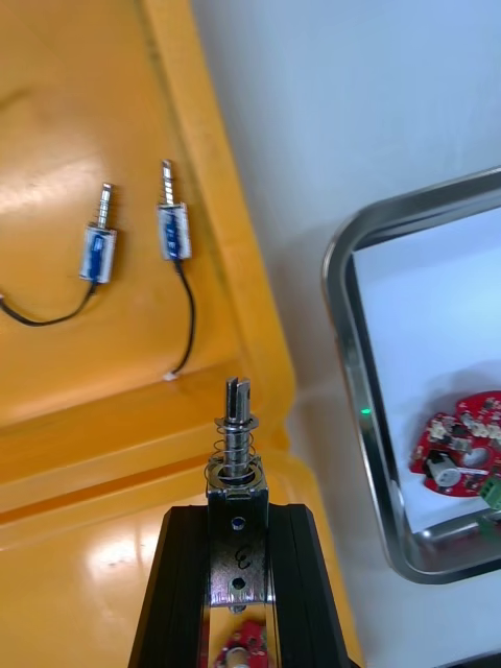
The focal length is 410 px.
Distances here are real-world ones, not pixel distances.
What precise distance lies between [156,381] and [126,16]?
7.93 inches

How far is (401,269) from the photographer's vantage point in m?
0.250

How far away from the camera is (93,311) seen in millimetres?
244

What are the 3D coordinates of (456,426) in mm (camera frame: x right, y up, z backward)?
(140, -66, -263)

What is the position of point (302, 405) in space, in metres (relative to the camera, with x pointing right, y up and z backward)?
(0.041, -0.054, -0.270)

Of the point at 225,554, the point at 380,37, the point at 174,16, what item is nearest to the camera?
the point at 225,554

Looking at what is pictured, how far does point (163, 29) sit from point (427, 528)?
34.2 centimetres

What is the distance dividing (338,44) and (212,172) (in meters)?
0.124

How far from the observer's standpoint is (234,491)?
94mm

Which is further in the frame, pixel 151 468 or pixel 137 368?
pixel 137 368

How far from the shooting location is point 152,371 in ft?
0.836

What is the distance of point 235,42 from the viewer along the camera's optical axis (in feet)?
0.716

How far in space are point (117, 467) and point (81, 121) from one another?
18.2 centimetres

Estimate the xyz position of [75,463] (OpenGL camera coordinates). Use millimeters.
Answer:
(-79, -67, -195)

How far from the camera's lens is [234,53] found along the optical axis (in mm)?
219

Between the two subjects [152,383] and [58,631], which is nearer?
[152,383]

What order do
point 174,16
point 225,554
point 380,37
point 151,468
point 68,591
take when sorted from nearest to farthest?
point 225,554 < point 174,16 < point 151,468 < point 380,37 < point 68,591

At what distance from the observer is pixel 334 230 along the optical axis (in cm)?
24.5

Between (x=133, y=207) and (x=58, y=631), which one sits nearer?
(x=133, y=207)

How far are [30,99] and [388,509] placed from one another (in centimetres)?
31.8

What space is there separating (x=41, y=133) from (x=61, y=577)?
290 mm

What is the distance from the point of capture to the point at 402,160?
23.8 centimetres

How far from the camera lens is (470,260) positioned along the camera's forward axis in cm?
25.1
